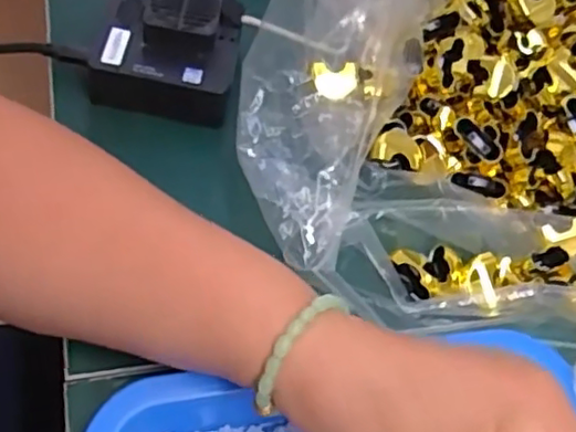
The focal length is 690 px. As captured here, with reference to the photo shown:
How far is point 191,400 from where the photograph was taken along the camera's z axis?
29.1 centimetres

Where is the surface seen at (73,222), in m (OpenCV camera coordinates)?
(-0.086, 0.003, 0.270)

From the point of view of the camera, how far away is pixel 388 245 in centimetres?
35.8

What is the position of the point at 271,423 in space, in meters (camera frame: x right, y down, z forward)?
(-0.008, 0.093, 0.313)

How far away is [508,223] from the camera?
1.233ft

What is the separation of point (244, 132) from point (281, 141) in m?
0.02

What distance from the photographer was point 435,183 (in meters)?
0.37

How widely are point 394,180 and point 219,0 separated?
0.14 metres

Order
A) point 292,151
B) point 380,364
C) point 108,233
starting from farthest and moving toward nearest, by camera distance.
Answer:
point 292,151
point 108,233
point 380,364

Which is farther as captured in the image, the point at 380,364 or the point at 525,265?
the point at 525,265

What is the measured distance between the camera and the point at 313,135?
34.5cm

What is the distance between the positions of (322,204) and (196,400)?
0.11 m

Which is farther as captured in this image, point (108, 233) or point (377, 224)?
point (377, 224)

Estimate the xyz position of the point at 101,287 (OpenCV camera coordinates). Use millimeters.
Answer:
(-76, 29, 274)

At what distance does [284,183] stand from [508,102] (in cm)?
14.0

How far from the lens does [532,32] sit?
1.341ft

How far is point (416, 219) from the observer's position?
36.2 cm

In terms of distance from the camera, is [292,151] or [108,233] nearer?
[108,233]

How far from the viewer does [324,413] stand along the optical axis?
23.9cm

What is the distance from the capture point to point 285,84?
0.34 metres

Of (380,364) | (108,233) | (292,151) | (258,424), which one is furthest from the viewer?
(292,151)

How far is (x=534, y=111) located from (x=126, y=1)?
23.5 cm

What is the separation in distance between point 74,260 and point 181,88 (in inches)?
5.08
